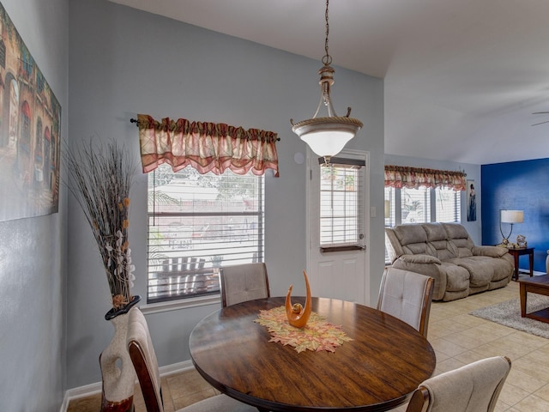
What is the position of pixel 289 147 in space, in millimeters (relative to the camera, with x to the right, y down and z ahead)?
(149, -583, 3029)

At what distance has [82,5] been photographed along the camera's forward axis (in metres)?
2.22

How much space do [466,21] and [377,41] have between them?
698 millimetres

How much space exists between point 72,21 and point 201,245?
75.2 inches

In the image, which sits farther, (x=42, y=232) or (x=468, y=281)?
(x=468, y=281)

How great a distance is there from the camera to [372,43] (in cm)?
284

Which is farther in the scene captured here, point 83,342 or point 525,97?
point 525,97

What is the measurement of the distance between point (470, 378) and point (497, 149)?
22.9 ft

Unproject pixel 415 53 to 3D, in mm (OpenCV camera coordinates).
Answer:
(1410, -1522, 3053)

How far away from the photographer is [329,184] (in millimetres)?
3318

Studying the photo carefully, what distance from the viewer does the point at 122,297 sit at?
1969mm

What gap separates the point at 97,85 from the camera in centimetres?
226

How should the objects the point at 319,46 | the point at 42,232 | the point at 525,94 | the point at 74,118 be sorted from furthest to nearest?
1. the point at 525,94
2. the point at 319,46
3. the point at 74,118
4. the point at 42,232

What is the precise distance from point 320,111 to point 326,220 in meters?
1.17

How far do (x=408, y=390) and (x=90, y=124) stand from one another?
2496 mm

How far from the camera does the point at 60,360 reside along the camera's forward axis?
1994 millimetres

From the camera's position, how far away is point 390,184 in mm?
5441

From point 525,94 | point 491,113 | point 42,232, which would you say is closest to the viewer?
point 42,232

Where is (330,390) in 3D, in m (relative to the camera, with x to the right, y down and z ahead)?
(0.20, 0.65, 1.08)

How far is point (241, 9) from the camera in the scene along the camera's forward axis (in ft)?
7.78

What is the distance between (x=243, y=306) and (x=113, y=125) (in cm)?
165

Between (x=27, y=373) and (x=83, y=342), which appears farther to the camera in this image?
(x=83, y=342)

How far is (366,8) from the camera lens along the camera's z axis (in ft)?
7.58
